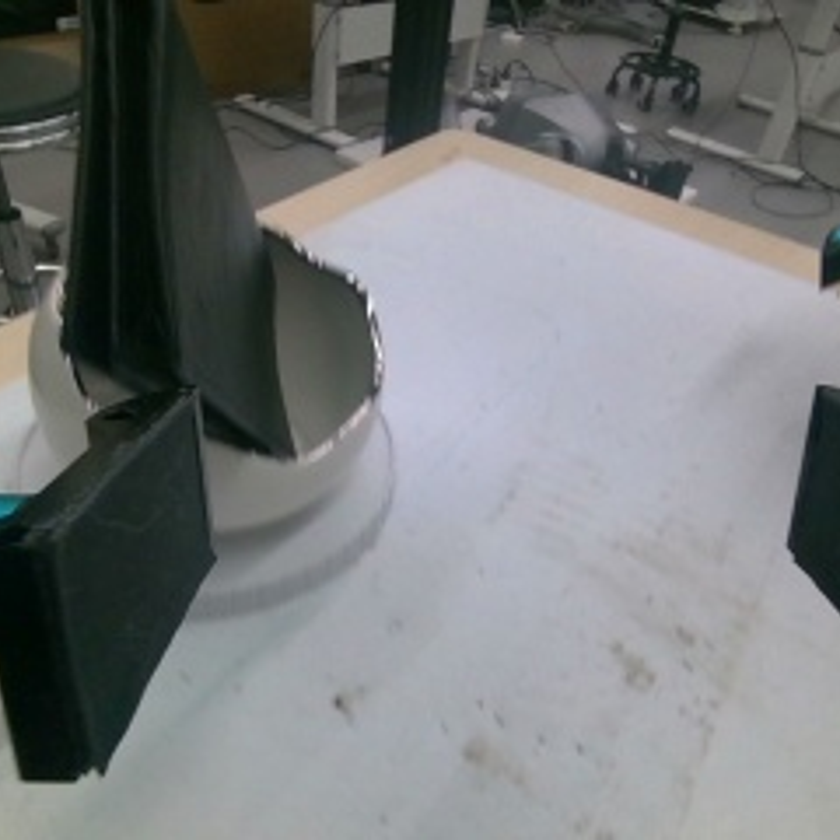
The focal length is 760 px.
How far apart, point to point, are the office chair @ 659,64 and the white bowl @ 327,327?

About 3.448 m

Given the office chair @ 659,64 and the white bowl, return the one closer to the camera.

The white bowl

